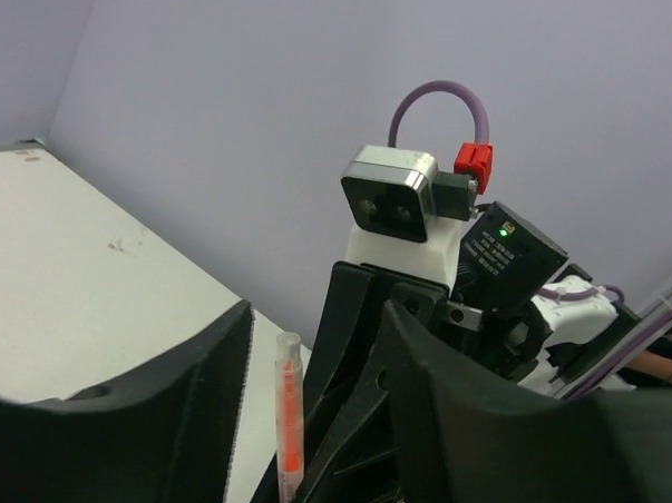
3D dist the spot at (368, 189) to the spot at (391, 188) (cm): 1.3
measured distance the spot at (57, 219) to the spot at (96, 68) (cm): 30.1
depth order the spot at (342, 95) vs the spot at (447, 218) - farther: spot at (342, 95)
